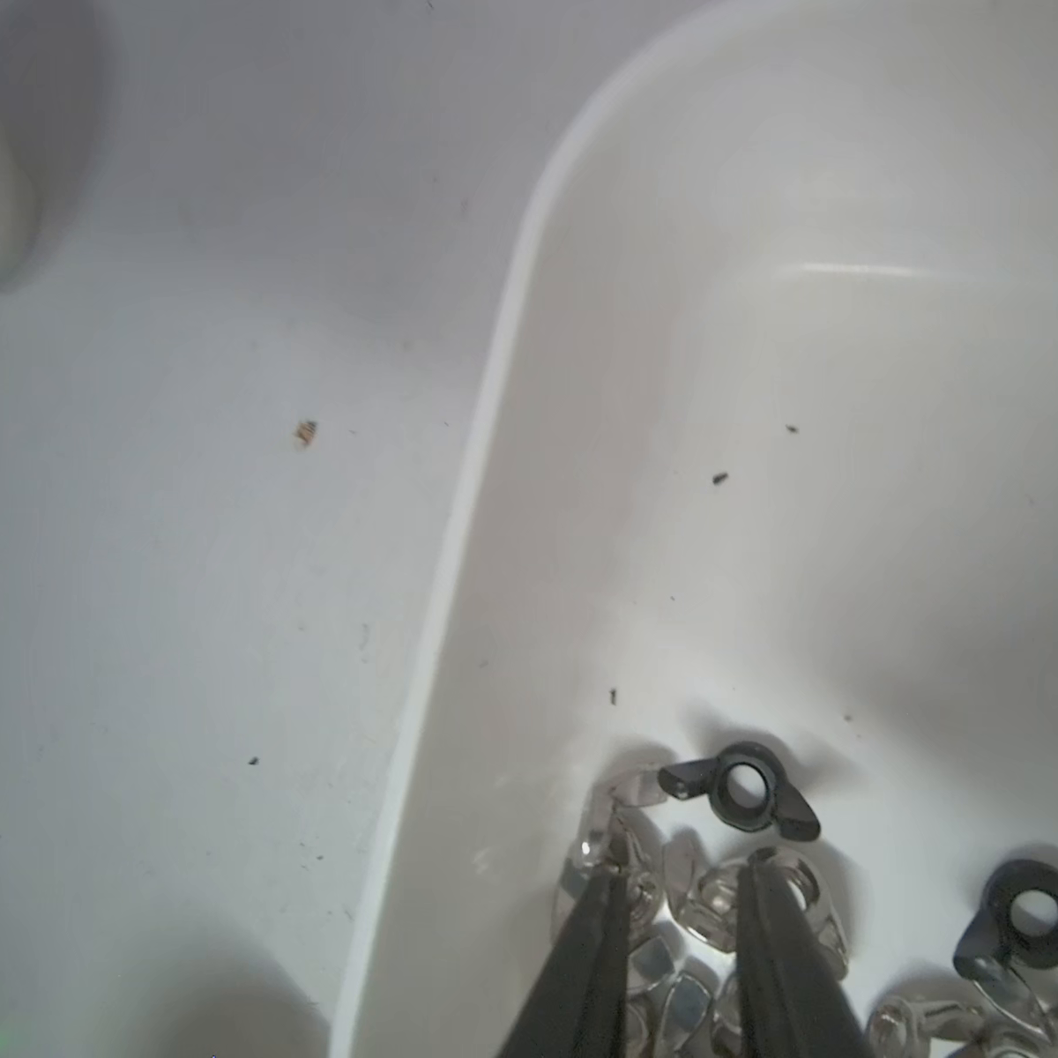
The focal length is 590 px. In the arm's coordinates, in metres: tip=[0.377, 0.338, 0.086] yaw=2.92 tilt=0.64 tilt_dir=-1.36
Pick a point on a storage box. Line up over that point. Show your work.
Storage box: at (945, 459)
Going straight down, the gripper lands at: (708, 783)
Gap right in the image: about 0.057 m
Gap up in the image: about 0.073 m
Image right, in the arm's axes = (cos(yaw), sin(yaw)) = (cos(2.92), sin(2.92)) = (-0.976, 0.220)
Image up, in the arm's axes = (-sin(yaw), cos(yaw)) = (-0.220, -0.976)
Move = gap right * image right + gap up * image up = 0.057 * (-0.976, 0.220) + 0.073 * (-0.220, -0.976) = (-0.072, -0.059) m
New position = tip + move = (0.377, 0.338) + (-0.072, -0.059) = (0.305, 0.279) m
Length of the move = sqrt((-0.072)^2 + (-0.059)^2) = 0.093 m
Lined up before the move (within 0.02 m)? 0.093 >= 0.02, so no
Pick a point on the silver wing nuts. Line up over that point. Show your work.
Silver wing nuts: at (708, 903)
Going straight down, the gripper lands at: (708, 783)
Gap right in the image: about -0.001 m
Gap up in the image: about -0.028 m
Image right, in the arm's axes = (cos(yaw), sin(yaw)) = (cos(2.92), sin(2.92)) = (-0.976, 0.220)
Image up, in the arm's axes = (-sin(yaw), cos(yaw)) = (-0.220, -0.976)
Move = gap right * image right + gap up * image up = -0.001 * (-0.976, 0.220) + (-0.028) * (-0.220, -0.976) = (0.007, 0.027) m
New position = tip + move = (0.377, 0.338) + (0.007, 0.027) = (0.384, 0.365) m
Length of the move = sqrt(0.007^2 + 0.027^2) = 0.028 m
Lined up before the move (within 0.02 m)? 0.028 >= 0.02, so no
